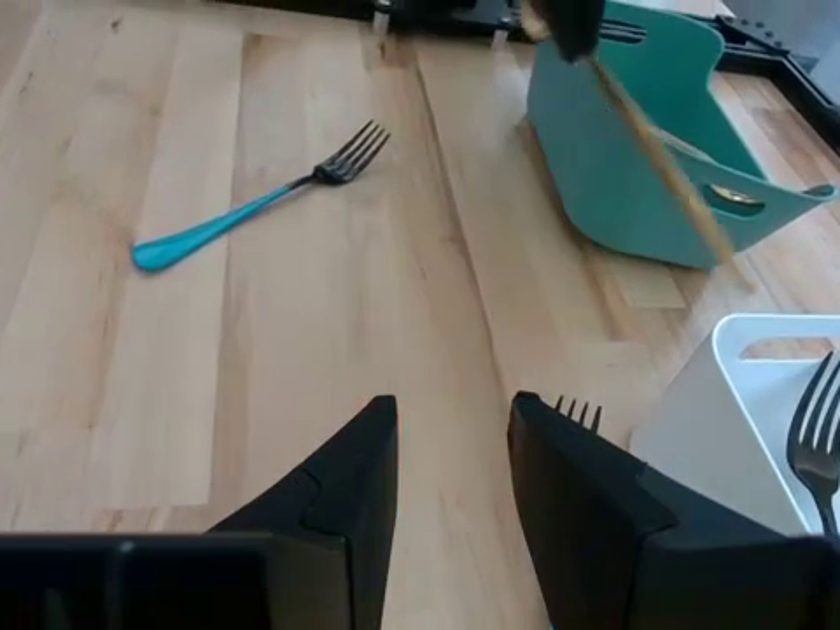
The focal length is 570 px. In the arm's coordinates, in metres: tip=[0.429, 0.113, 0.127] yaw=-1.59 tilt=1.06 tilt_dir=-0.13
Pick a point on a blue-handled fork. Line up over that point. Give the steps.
Blue-handled fork: pixel (161, 252)
Going straight down, the gripper lands at: (366, 595)
Gap right in the image ~ -0.113 m
Gap up in the image ~ 0.155 m
Image right, in the arm's axes = (cos(yaw), sin(yaw)) = (cos(-1.59), sin(-1.59)) = (-0.019, -1.000)
Image up, in the arm's axes = (-sin(yaw), cos(yaw)) = (1.000, -0.019)
Move = gap right * image right + gap up * image up = -0.113 * (-0.019, -1.000) + 0.155 * (1.000, -0.019) = (0.157, 0.110) m
New position = tip + move = (0.429, 0.113) + (0.157, 0.110) = (0.586, 0.223) m
Distance to move = sqrt(0.157**2 + 0.110**2) = 0.192 m
Lined up before the move (within 0.02 m)? 0.192 >= 0.02, so no
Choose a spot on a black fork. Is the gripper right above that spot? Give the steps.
Black fork: pixel (816, 436)
Going straight down, the gripper lands at: (366, 595)
Gap right in the image ~ 0.210 m
Gap up in the image ~ 0.071 m
Image right, in the arm's axes = (cos(yaw), sin(yaw)) = (cos(-1.59), sin(-1.59)) = (-0.019, -1.000)
Image up, in the arm's axes = (-sin(yaw), cos(yaw)) = (1.000, -0.019)
Move = gap right * image right + gap up * image up = 0.210 * (-0.019, -1.000) + 0.071 * (1.000, -0.019) = (0.067, -0.211) m
New position = tip + move = (0.429, 0.113) + (0.067, -0.211) = (0.496, -0.098) m
Distance to move = sqrt(0.067**2 + (-0.211)**2) = 0.221 m
Lined up (within 0.02 m)? 0.221 >= 0.02, so no
